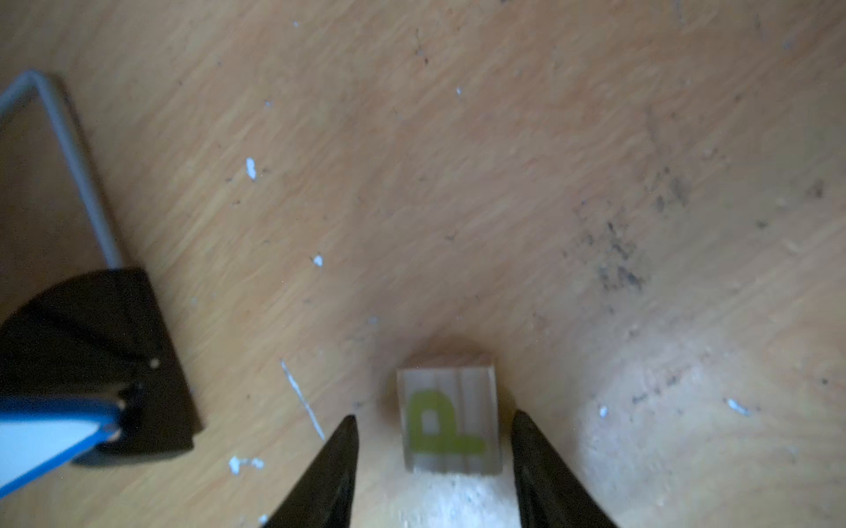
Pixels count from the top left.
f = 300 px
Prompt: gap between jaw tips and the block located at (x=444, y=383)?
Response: 0.018 m

